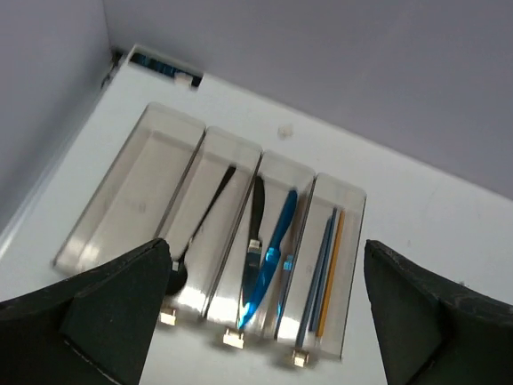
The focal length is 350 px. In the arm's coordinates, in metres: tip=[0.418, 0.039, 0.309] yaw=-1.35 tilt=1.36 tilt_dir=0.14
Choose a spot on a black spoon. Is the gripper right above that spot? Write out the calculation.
Black spoon: pixel (179, 273)
Spot straight below the gripper: (189, 330)
Gap right in the picture ≈ -0.021 m
Gap up in the picture ≈ 0.063 m
Picture right, in the arm's axes = (cos(yaw), sin(yaw)) = (cos(-1.35), sin(-1.35)) = (0.219, -0.976)
Picture up, in the arm's axes = (-sin(yaw), cos(yaw)) = (0.976, 0.219)
Move = gap right × picture right + gap up × picture up = -0.021 × (0.219, -0.976) + 0.063 × (0.976, 0.219) = (0.057, 0.034) m
Target = tip + move = (0.418, 0.039) + (0.057, 0.034) = (0.475, 0.073) m
Length of the move = √(0.057² + 0.034²) = 0.066 m
Lined up (within 0.02 m)? 0.066 ≥ 0.02, so no
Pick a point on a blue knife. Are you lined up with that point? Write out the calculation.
Blue knife: pixel (271, 260)
Spot straight below the gripper: (189, 330)
Gap right in the picture ≈ 0.096 m
Gap up in the picture ≈ 0.092 m
Picture right, in the arm's axes = (cos(yaw), sin(yaw)) = (cos(-1.35), sin(-1.35)) = (0.219, -0.976)
Picture up, in the arm's axes = (-sin(yaw), cos(yaw)) = (0.976, 0.219)
Move = gap right × picture right + gap up × picture up = 0.096 × (0.219, -0.976) + 0.092 × (0.976, 0.219) = (0.111, -0.074) m
Target = tip + move = (0.418, 0.039) + (0.111, -0.074) = (0.529, -0.035) m
Length of the move = √(0.111² + (-0.074)²) = 0.133 m
Lined up (within 0.02 m)? 0.133 ≥ 0.02, so no
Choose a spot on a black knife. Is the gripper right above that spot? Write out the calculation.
Black knife: pixel (252, 267)
Spot straight below the gripper: (189, 330)
Gap right in the picture ≈ 0.070 m
Gap up in the picture ≈ 0.081 m
Picture right, in the arm's axes = (cos(yaw), sin(yaw)) = (cos(-1.35), sin(-1.35)) = (0.219, -0.976)
Picture up, in the arm's axes = (-sin(yaw), cos(yaw)) = (0.976, 0.219)
Move = gap right × picture right + gap up × picture up = 0.070 × (0.219, -0.976) + 0.081 × (0.976, 0.219) = (0.094, -0.051) m
Target = tip + move = (0.418, 0.039) + (0.094, -0.051) = (0.512, -0.012) m
Length of the move = √(0.094² + (-0.051)²) = 0.107 m
Lined up (within 0.02 m)? 0.107 ≥ 0.02, so no
